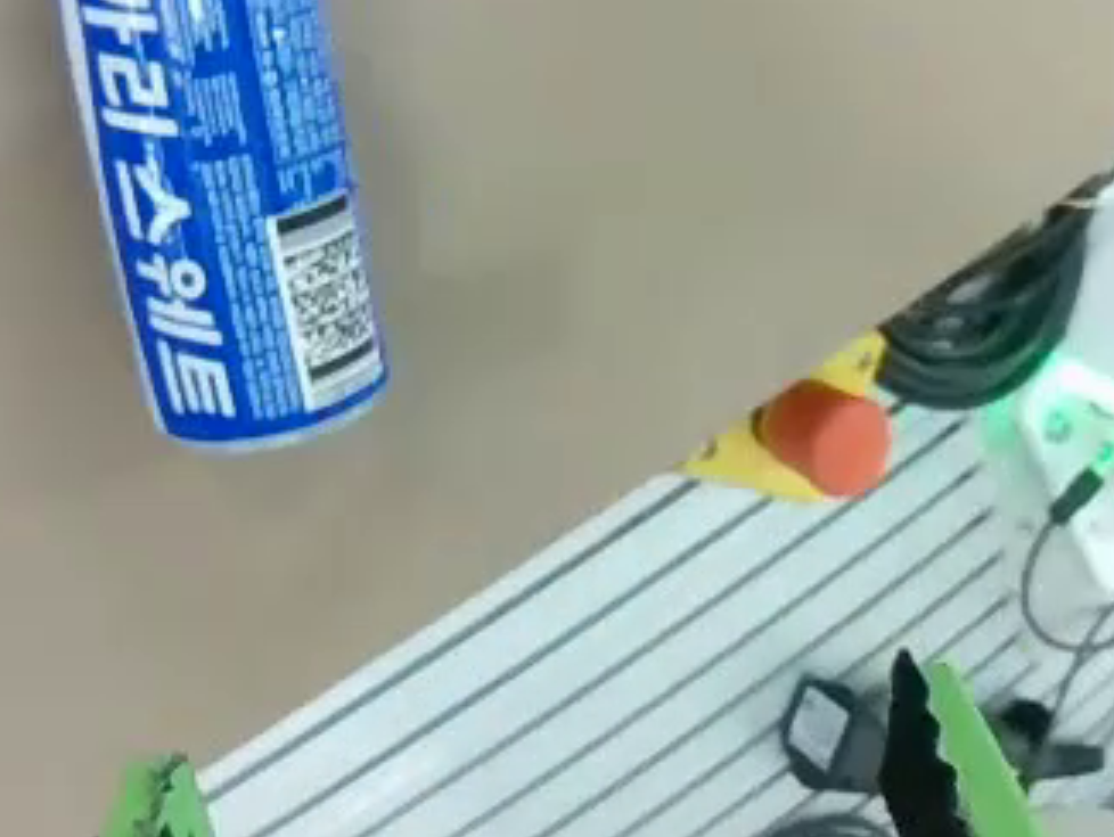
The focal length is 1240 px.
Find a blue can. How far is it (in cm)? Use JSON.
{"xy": [196, 39], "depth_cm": 21.9}
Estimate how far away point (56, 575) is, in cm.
29.2
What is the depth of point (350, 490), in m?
0.314
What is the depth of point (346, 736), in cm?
50.2
